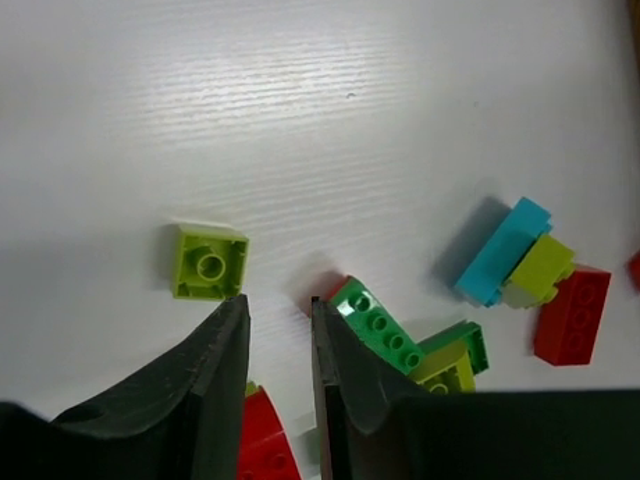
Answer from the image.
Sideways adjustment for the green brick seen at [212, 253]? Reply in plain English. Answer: That's 3.4 cm to the left.
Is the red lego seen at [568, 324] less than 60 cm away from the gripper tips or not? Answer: yep
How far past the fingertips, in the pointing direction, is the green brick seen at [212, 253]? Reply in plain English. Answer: Approx. 7.6 cm.
